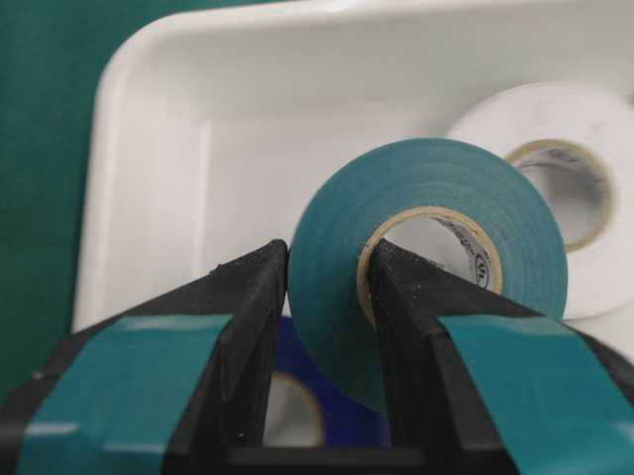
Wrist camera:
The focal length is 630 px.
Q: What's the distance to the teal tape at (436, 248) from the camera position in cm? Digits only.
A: 20.5
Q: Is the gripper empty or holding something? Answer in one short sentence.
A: The gripper is holding a roll of tape.
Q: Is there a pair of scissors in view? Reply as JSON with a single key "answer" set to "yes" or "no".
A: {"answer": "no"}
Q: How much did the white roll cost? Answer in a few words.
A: Can't tell from the photo.
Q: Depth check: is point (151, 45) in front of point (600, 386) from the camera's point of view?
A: No.
